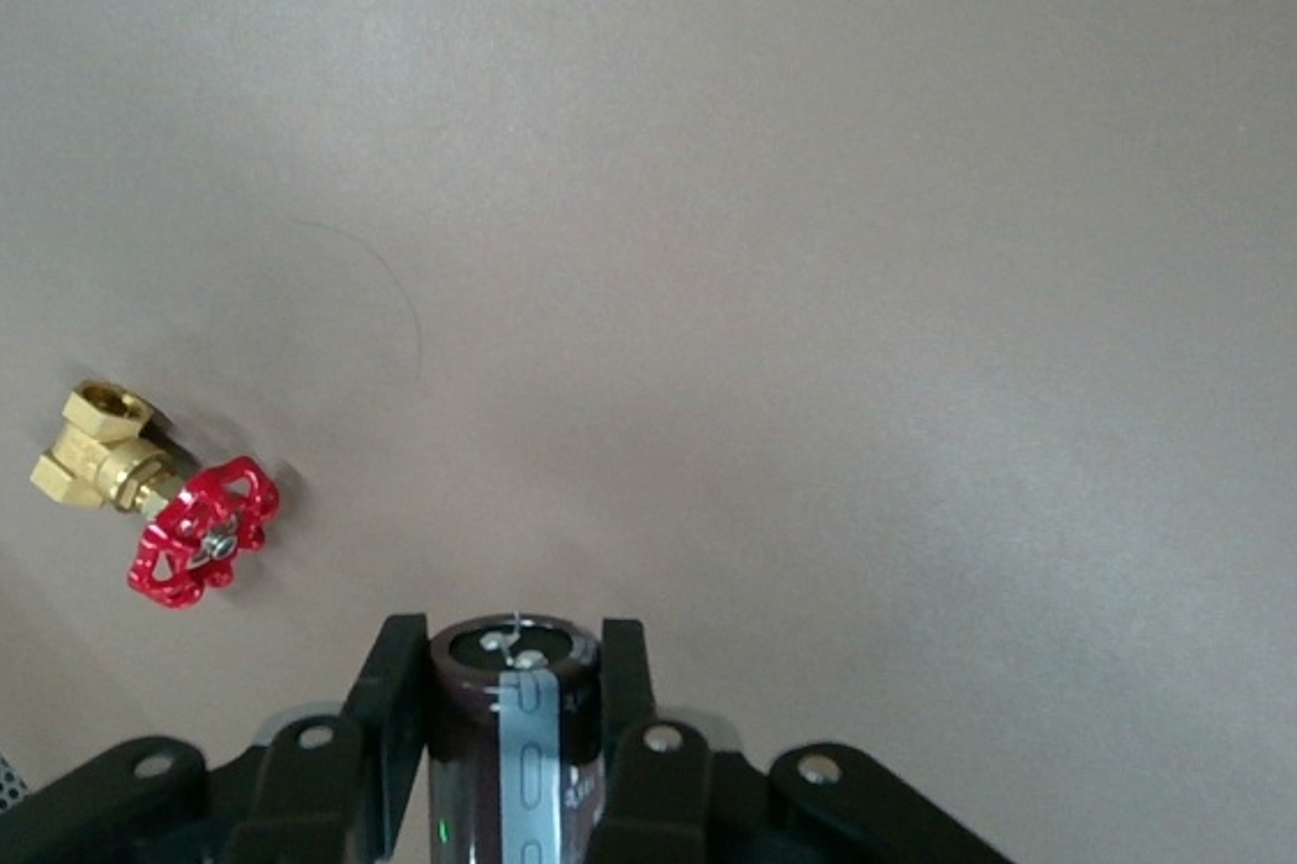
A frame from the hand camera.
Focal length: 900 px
1. Which object lies further away from the lens, the red valve or the capacitor?
the red valve
2. Can you estimate how long the red valve is (cm)?
about 4.8 centimeters
3. how far is the capacitor seen at (517, 777) from the red valve seen at (194, 542) in real life
In cm, please.
about 16.1 centimeters
